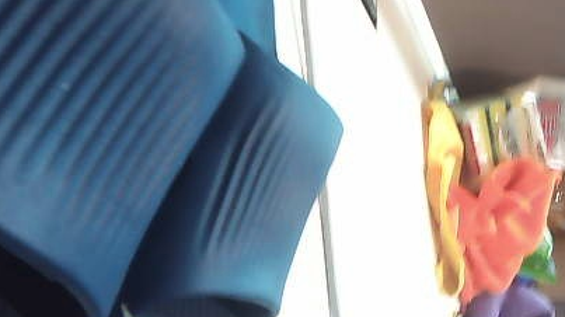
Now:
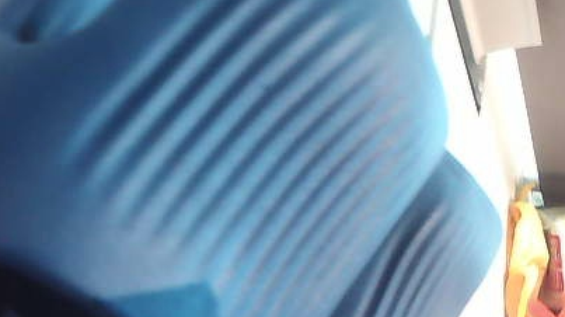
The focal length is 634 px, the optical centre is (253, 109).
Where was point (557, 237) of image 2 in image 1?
[469, 127]
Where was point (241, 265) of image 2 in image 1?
[59, 160]
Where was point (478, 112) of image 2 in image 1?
[374, 24]
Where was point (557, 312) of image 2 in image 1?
[477, 193]
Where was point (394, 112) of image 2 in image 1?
[177, 29]
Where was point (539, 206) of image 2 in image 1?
[452, 102]
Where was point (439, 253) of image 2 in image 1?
[275, 139]
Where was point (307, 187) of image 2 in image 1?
[109, 96]
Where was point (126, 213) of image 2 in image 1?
out of view
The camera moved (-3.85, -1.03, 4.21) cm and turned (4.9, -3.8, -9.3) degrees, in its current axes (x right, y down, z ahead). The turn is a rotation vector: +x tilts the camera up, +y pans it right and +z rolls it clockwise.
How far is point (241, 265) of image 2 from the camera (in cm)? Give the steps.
Same point in image 1: (59, 160)
Lens distortion: small
Corrected for the turn = (59, 160) rotated by (-4.9, 3.8, 9.3) degrees = (93, 185)
Shift in x = 93 - 241 = -148 px
Pixels from centre = 93 - 253 = -160 px
Depth = (focal length * move right - pixels from centre * move ahead) / shift = (634 * (-3.85) - (-160) * 4.21) / (-148) = (-2440.9 - (-673.6)) / (-148) = -1767.3 / (-148) = 11.9 cm
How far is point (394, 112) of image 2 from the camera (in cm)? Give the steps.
Same point in image 1: (177, 29)
Lens distortion: small
Corrected for the turn = (177, 29) rotated by (-4.9, 3.8, 9.3) degrees = (229, 76)
Shift in x = 229 - 394 = -165 px
Pixels from centre = 229 - 253 = -24 px
Depth = (focal length * move right - pixels from centre * move ahead) / shift = (634 * (-3.85) - (-24) * 4.21) / (-165) = (-2440.9 - (-101.04)) / (-165) = -2339.86 / (-165) = 14.2 cm
